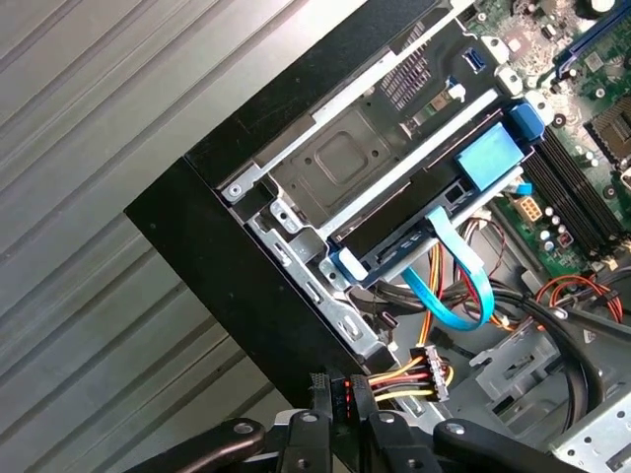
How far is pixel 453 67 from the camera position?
0.673ft

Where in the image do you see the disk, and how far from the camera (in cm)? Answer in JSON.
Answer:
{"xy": [394, 209], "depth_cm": 18.6}

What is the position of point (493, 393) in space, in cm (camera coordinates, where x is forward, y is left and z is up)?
(29.1, -13.4, -11.4)

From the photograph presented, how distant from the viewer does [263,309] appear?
0.550 feet

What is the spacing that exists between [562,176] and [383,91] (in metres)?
0.163

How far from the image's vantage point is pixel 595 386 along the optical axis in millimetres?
231

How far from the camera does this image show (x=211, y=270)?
0.166 metres

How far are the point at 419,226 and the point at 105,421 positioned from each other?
13.36 inches

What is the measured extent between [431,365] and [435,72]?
16.2cm

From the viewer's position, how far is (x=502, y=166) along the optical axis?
18.1 cm

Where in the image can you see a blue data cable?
[481, 287]

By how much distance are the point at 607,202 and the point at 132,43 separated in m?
0.422

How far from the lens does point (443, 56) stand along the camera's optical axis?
0.674 feet

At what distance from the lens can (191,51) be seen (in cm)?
32.6

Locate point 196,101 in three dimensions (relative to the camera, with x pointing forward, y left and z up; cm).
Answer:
(33.0, 10.1, 12.0)

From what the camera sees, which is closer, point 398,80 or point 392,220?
point 392,220

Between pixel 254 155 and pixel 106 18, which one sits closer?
pixel 254 155

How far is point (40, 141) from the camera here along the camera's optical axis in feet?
1.084

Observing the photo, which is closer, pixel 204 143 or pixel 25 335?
pixel 204 143
